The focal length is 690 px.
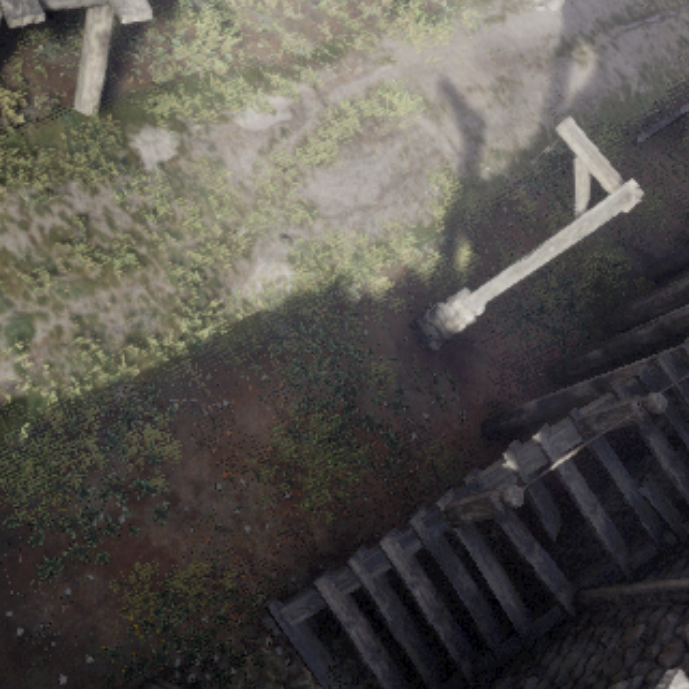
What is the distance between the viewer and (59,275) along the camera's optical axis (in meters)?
10.4

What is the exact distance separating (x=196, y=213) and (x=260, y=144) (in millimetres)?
2334

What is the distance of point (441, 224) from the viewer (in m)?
15.1

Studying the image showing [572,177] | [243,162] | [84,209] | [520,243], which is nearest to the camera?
[84,209]

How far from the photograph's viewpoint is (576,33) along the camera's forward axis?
20.2m

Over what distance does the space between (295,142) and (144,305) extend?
16.6 feet

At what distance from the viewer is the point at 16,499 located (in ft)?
29.3

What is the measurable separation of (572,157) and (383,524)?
11397 millimetres

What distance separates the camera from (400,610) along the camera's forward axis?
992 centimetres

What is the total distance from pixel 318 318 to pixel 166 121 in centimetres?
465

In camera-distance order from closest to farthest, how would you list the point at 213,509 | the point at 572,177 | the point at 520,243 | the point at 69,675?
1. the point at 69,675
2. the point at 213,509
3. the point at 520,243
4. the point at 572,177

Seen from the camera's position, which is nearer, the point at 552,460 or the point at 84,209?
the point at 552,460

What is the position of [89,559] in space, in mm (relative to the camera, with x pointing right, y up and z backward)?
(-3560, -2980, -9128)

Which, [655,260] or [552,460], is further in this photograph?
[655,260]

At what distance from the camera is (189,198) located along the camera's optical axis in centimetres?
1221

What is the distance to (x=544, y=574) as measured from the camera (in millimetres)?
9874

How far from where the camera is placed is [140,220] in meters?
11.6

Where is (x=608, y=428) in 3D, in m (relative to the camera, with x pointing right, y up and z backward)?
(3.39, -1.11, -9.28)

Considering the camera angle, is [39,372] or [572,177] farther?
[572,177]

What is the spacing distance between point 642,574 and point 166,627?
6602mm

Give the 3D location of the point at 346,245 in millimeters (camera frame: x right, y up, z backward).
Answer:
(-20, 1910, -13560)

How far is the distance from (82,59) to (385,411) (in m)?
7.91

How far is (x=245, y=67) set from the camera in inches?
562
